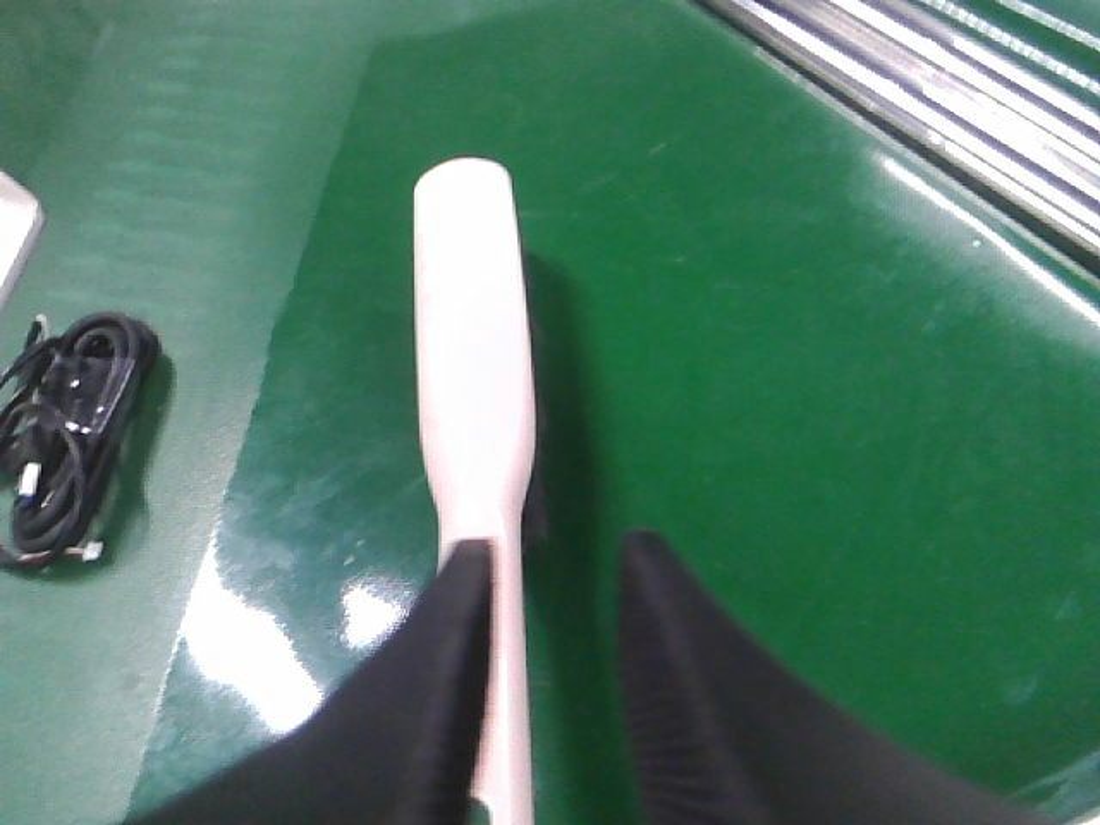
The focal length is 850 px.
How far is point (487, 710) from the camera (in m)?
0.197
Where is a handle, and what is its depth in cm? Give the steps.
Position in the image: (475, 385)
Edge pixels: (432, 493), (525, 490)
Size in pixels = √((525 − 432)² + (493 − 490)²) = 93 px
Physical size ≈ 2.9 cm
Depth = focal length × physical size / size in pixels = 850 × 2.9 / 93 = 26.5 cm
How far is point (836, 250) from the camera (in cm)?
36.7
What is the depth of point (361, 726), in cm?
7.3
